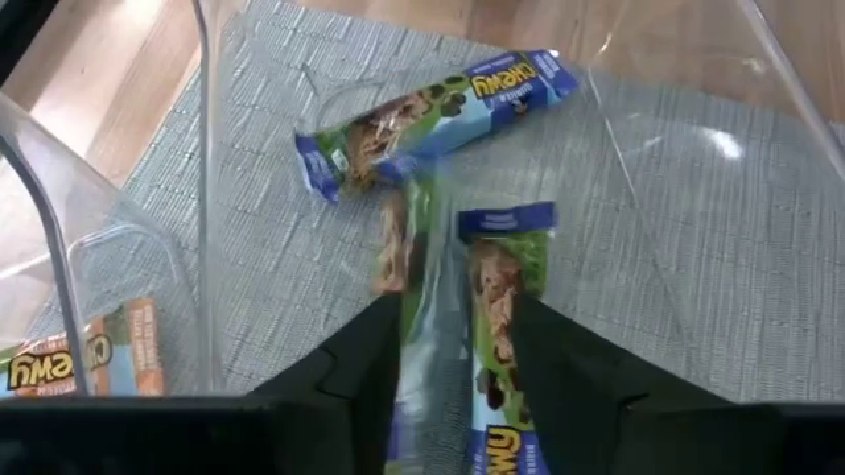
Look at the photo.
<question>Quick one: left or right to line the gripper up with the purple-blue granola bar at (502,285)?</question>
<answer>right</answer>
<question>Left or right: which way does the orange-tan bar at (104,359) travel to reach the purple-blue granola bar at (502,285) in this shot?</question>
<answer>right</answer>
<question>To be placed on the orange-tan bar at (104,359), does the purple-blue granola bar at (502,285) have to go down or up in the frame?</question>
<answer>down</answer>
